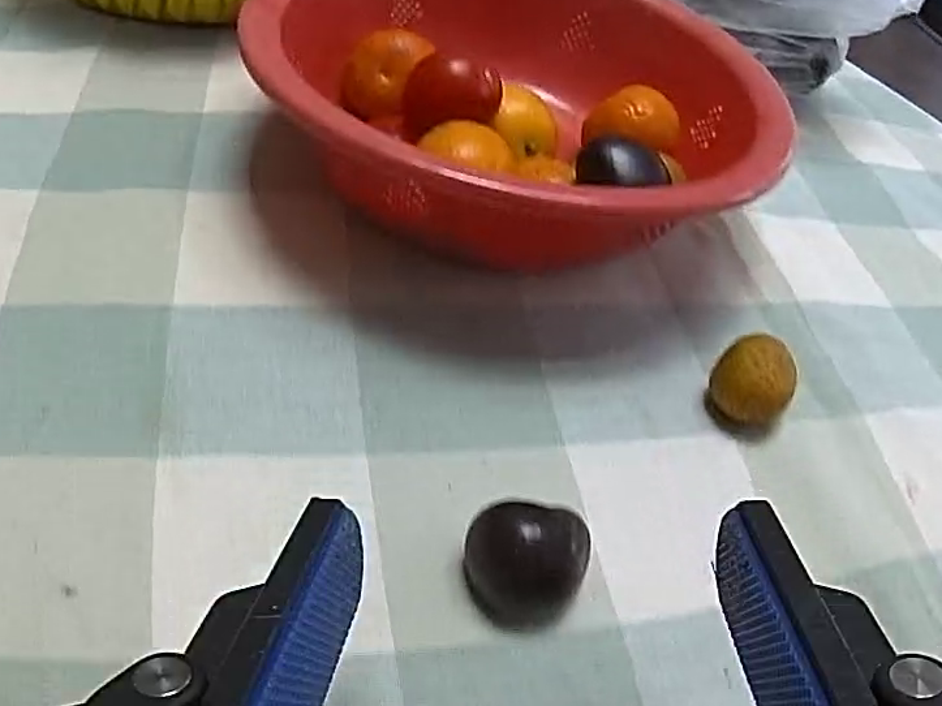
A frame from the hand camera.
- Suppose the small yellow-orange fruit near (752, 377) stays put and the loose dark plum is blown toward it. Would the loose dark plum drift to the right in the photo?
- Yes.
- If x increases rightward in the image, is the image x of the small yellow-orange fruit near (752, 377) minus the image x of the loose dark plum positive or negative?
- Positive.
